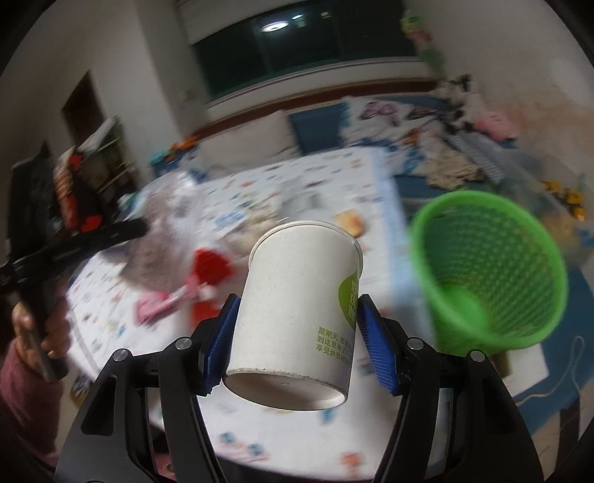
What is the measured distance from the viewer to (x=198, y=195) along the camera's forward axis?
0.692 ft

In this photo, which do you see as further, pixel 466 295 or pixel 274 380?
pixel 466 295

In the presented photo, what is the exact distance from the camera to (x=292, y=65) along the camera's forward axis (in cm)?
164.7

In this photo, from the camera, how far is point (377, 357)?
82mm

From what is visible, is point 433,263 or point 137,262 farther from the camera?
point 433,263

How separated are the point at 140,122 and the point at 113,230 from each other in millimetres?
1986

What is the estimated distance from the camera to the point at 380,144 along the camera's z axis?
1071 mm

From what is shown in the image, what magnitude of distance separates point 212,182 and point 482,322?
864 mm

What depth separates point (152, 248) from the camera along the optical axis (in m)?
0.192

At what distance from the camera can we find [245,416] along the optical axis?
173 millimetres

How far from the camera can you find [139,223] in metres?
0.181

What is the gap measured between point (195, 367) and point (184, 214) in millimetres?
174

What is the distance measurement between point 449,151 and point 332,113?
67.7 centimetres

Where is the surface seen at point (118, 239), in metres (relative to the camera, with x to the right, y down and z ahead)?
(-0.165, 0.000, 0.163)

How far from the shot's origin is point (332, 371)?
7.4cm

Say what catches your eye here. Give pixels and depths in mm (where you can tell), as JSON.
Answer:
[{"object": "white paper cup", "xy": [297, 308], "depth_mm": 86}, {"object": "green mesh basket", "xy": [490, 275]}]

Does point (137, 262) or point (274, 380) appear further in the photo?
point (137, 262)

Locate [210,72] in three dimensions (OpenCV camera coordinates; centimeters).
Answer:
(-88.9, -167.9, 172.7)
